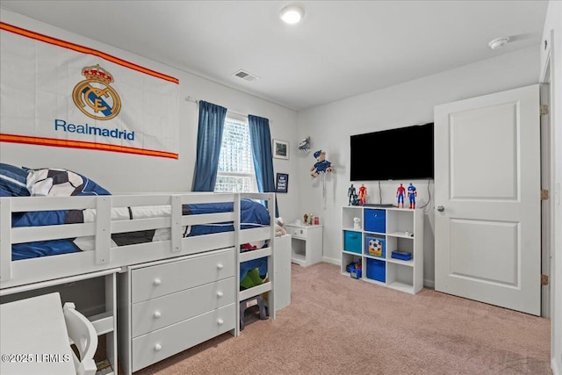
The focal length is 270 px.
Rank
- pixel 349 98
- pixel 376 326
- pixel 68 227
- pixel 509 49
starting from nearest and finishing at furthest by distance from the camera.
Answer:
pixel 68 227 < pixel 376 326 < pixel 509 49 < pixel 349 98

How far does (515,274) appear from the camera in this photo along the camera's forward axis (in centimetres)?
247

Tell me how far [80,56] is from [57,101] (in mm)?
451

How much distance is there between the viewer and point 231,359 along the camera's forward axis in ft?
5.77

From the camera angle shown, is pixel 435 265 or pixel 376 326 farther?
pixel 435 265

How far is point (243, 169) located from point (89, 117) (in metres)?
1.81

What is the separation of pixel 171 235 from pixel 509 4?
2920mm

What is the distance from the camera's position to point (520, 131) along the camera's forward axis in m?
2.45

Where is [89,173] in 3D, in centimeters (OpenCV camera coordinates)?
(-170, -12, 237)

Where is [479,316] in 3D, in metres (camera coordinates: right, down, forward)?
(1.76, 1.14, 2.37)

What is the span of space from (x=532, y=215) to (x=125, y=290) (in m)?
3.31

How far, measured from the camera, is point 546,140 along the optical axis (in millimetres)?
2352

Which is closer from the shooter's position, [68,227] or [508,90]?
[68,227]

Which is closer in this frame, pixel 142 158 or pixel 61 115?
pixel 61 115

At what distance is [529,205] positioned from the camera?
2.41m

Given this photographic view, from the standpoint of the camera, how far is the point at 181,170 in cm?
300

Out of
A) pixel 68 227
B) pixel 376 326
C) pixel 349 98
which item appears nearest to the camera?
pixel 68 227

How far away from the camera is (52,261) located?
4.44ft

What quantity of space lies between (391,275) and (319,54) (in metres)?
2.60

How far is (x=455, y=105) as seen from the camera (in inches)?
111

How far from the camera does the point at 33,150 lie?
6.93 ft

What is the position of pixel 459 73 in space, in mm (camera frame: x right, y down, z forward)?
(1964, -1255, 2938)

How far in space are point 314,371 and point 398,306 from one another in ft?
4.32
